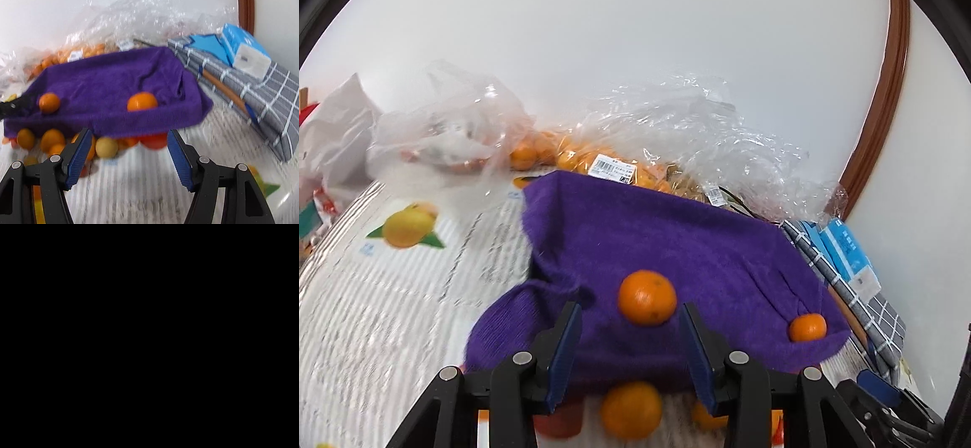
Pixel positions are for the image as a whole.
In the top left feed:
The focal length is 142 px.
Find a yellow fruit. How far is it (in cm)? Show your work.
Pixel: (106, 147)
Edge pixels: (95, 148), (118, 148)
Size in the image = 118 - 95 = 23 px
Physical size: about 2.7 cm
Distance from the camera = focal length * physical size / size in the image = 142 * 2.7 / 23 = 16.7 cm
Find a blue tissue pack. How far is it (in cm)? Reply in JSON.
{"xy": [243, 53], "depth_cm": 19.0}
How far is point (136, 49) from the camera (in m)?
0.322
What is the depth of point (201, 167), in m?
0.066
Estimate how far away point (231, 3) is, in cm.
35.9
